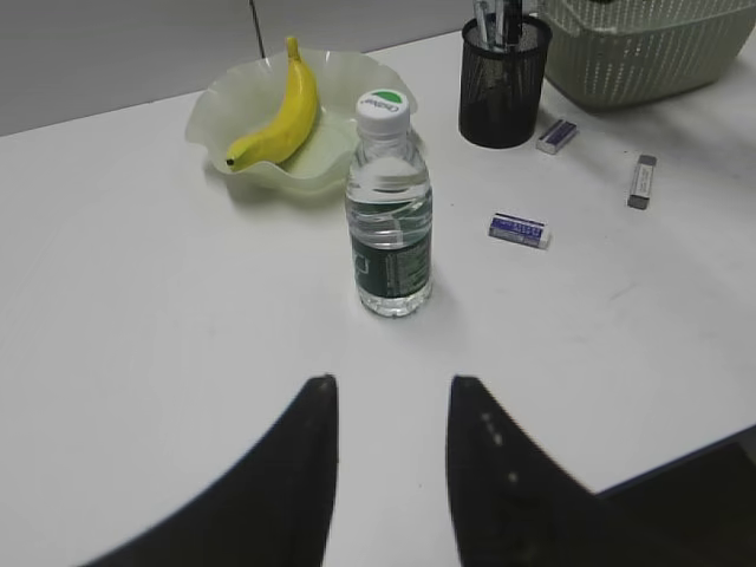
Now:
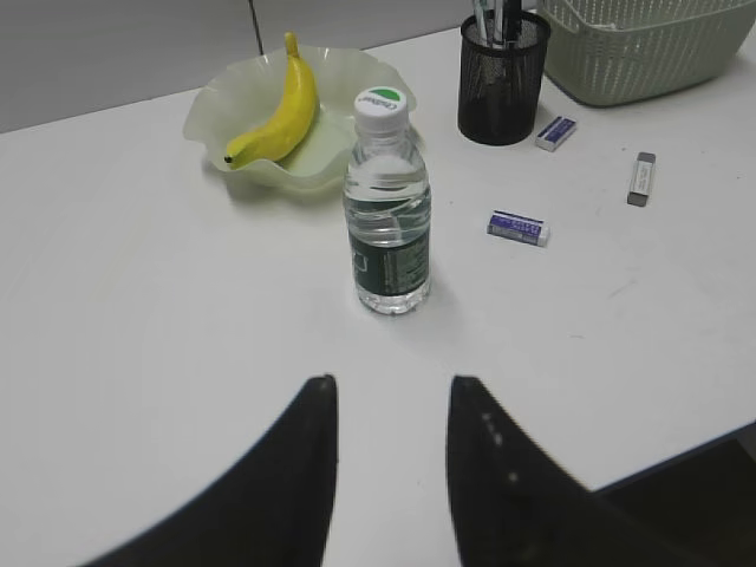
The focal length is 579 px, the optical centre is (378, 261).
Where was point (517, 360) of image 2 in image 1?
[519, 363]
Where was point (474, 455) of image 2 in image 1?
on the gripper
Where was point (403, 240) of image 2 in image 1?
[404, 242]
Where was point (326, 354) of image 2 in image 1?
[325, 355]
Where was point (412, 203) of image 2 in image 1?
[414, 206]
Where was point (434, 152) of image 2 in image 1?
[434, 155]
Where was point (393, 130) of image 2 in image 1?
[395, 132]
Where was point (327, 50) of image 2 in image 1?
[329, 53]
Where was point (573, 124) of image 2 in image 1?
[574, 127]
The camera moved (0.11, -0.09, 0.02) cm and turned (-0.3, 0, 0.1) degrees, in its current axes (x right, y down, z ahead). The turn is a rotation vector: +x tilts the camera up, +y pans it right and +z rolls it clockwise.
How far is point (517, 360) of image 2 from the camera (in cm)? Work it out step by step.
In image 1: (519, 363)
Lens distortion: small
Corrected for the turn = (519, 363) rotated by (0.3, 0, -0.1) degrees = (519, 360)
Shift in x = 519 - 517 = 2 px, too small to triangulate
Depth ≈ 40.9 cm
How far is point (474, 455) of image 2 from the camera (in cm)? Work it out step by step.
In image 1: it moves with the camera, so can't triangulate
Depth ≈ 9.2 cm
